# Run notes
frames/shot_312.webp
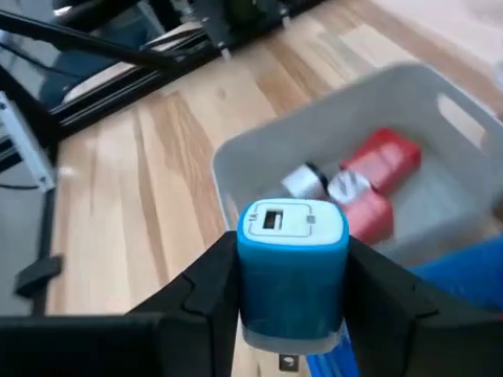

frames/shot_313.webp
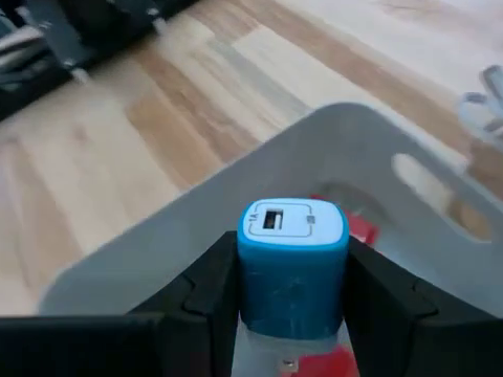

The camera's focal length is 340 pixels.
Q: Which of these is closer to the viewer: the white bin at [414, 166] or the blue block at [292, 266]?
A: the blue block
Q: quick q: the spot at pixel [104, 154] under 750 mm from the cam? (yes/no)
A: yes
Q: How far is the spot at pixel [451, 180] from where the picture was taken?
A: 155 mm
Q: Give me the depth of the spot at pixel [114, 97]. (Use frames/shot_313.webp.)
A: 370 mm
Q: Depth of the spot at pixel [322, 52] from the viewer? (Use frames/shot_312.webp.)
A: 474 mm
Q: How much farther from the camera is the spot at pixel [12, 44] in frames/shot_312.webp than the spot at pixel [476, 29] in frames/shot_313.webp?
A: 235 mm
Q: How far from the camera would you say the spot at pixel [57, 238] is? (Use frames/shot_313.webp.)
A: 285 mm
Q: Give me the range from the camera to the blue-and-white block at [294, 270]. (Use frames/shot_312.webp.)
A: 84 mm
